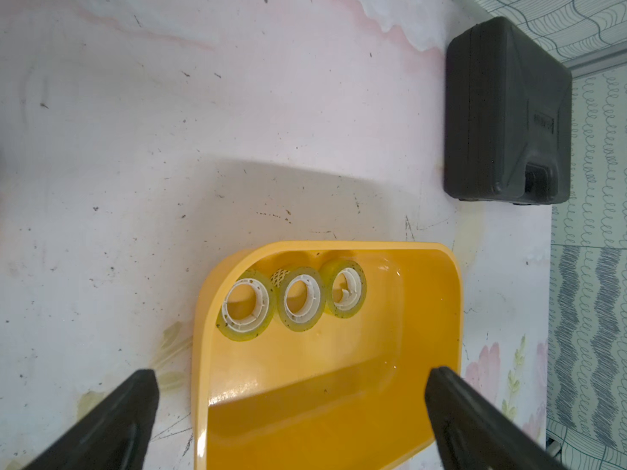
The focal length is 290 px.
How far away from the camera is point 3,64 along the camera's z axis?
0.136 meters

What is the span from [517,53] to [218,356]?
429 mm

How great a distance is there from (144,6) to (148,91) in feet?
0.168

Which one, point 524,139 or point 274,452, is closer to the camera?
point 274,452

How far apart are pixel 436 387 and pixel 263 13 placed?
10.17 inches

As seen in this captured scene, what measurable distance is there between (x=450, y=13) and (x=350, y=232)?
312mm

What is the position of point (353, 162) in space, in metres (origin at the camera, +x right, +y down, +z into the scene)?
(0.038, -0.067, 0.285)

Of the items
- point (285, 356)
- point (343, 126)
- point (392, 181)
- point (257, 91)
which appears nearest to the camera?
point (257, 91)

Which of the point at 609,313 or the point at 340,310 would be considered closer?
the point at 340,310

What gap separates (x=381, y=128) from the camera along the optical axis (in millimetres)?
306

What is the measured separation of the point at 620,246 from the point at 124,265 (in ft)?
2.687

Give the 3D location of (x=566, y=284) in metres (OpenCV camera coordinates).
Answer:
(0.533, 0.096, 0.656)

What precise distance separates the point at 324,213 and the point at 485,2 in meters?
0.430

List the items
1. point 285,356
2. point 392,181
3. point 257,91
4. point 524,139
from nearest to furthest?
point 257,91 < point 285,356 < point 392,181 < point 524,139

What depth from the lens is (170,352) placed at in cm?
19.4

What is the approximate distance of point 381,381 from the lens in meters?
0.316

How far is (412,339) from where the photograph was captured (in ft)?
1.058

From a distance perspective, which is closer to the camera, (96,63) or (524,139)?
(96,63)

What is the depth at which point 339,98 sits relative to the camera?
0.890 ft

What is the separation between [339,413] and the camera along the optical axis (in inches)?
10.77

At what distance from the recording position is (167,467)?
7.77 inches

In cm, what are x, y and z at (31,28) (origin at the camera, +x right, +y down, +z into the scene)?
(-15.5, -10.6, 14.2)

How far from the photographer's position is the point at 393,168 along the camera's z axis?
32.0 cm
